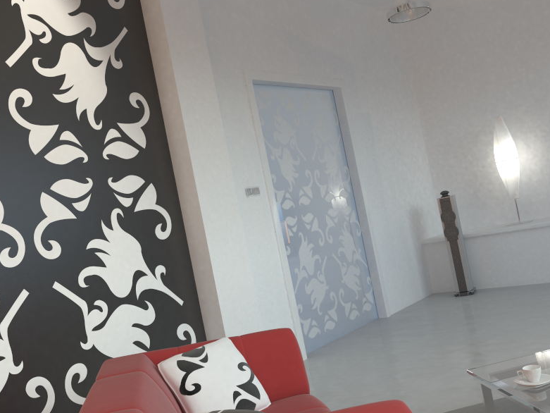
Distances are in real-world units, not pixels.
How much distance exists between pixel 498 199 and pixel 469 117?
1.06 metres

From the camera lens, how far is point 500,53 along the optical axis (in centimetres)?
723

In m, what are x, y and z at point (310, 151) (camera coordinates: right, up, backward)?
(0.36, 0.55, -6.15)

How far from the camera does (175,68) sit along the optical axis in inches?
178

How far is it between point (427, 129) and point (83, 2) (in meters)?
4.89

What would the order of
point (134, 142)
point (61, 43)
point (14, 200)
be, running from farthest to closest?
point (134, 142), point (61, 43), point (14, 200)

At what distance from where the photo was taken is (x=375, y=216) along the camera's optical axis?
6708mm

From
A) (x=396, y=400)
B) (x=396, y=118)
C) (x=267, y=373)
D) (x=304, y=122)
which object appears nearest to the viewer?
(x=396, y=400)

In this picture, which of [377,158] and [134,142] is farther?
[377,158]

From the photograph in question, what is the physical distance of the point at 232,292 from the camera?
4584 mm

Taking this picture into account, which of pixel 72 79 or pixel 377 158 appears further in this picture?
pixel 377 158

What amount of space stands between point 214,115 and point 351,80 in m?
2.51

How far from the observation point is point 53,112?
3.94m

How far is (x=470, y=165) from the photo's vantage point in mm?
7598

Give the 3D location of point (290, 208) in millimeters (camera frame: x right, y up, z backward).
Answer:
(144, -23, -5740)

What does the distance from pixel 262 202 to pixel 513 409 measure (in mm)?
2732

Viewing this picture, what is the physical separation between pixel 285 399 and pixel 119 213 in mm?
1873

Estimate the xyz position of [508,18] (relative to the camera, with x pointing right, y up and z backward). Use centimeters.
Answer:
(270, 218, -713)

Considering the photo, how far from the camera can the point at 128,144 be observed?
14.2 ft

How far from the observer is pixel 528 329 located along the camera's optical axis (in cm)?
482

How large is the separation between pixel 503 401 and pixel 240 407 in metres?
1.53

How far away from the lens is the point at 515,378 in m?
2.77
